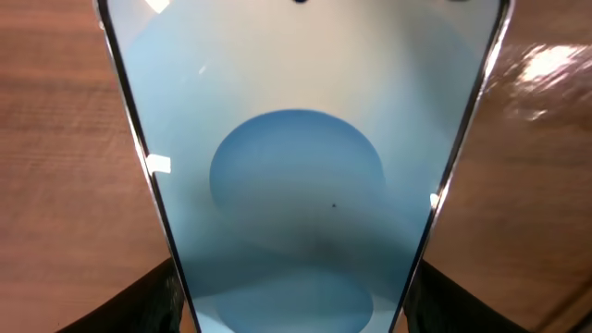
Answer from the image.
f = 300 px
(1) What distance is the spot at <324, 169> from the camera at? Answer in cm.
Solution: 7.3 cm
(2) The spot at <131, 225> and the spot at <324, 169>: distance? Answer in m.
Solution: 0.066 m
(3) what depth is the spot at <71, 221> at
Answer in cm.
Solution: 9.5 cm
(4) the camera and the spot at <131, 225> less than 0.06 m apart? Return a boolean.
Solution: false
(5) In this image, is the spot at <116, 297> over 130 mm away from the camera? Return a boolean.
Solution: false
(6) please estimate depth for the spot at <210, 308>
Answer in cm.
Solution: 9.5 cm
